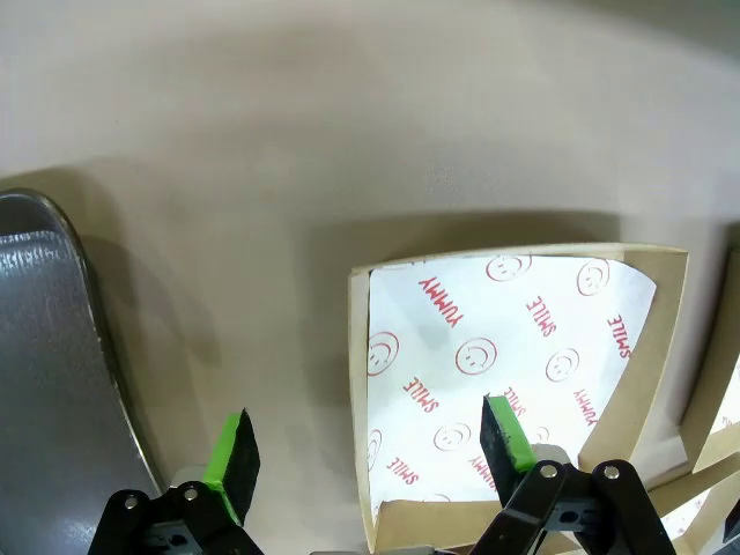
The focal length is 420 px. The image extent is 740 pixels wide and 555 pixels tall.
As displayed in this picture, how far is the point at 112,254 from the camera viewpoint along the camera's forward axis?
0.140 m

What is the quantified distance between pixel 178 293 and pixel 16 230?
0.257 feet

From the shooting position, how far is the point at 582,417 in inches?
7.44

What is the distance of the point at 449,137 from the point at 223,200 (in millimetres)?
82

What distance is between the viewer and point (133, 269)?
0.143m

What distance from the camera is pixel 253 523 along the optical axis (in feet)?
0.639

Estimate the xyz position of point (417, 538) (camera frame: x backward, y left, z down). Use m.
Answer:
(-0.178, -0.024, 0.125)

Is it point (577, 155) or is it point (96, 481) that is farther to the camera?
point (96, 481)

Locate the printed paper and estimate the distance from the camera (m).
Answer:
(509, 347), 0.169 m

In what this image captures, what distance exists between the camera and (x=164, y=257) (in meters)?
0.143

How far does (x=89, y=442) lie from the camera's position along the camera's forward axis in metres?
0.167

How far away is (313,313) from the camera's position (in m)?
0.156

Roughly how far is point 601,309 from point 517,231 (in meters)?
0.058

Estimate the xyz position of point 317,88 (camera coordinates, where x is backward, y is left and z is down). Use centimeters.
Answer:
(-12.9, 1.7, -6.5)

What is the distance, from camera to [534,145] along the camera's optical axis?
0.141m

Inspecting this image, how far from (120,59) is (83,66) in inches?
0.67

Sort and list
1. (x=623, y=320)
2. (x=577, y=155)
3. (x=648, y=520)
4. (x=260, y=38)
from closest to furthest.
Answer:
(x=648, y=520) < (x=260, y=38) < (x=577, y=155) < (x=623, y=320)

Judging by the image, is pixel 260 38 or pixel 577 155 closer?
pixel 260 38
